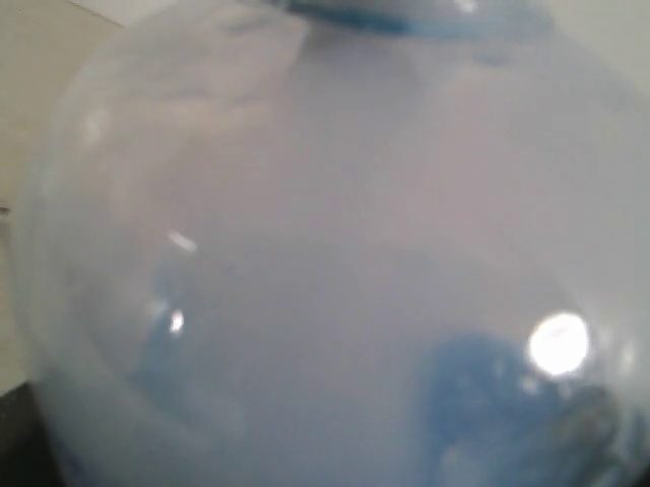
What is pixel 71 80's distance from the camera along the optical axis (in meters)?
0.411

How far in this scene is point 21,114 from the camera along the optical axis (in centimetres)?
36.5

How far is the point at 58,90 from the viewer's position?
39.6cm

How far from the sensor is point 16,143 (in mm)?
338

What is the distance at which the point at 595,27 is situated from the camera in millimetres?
302

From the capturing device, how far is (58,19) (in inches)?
19.48

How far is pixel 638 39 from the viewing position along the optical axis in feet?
0.959

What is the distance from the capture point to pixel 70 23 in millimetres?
493

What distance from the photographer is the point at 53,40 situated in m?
0.461
